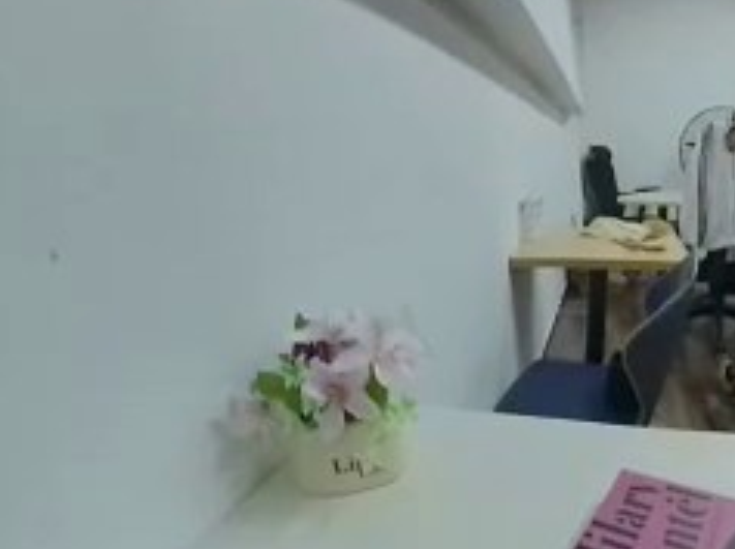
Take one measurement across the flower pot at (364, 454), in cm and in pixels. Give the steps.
True size ≈ 12.3 cm
Opposite edges: (289, 468), (409, 448)
Size in the image = √((409 − 289)² + (468 − 448)²) = 122 px
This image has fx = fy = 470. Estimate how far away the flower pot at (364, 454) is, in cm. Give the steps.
Distance from the camera = focal length × true size / size in the image = 470 × 12.3 / 122 = 47.4 cm
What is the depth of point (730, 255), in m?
2.505
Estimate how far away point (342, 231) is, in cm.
66.3
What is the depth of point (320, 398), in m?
0.382
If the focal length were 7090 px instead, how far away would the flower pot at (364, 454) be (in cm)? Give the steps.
Distance from the camera = focal length × true size / size in the image = 7090 × 12.3 / 122 = 714.8 cm
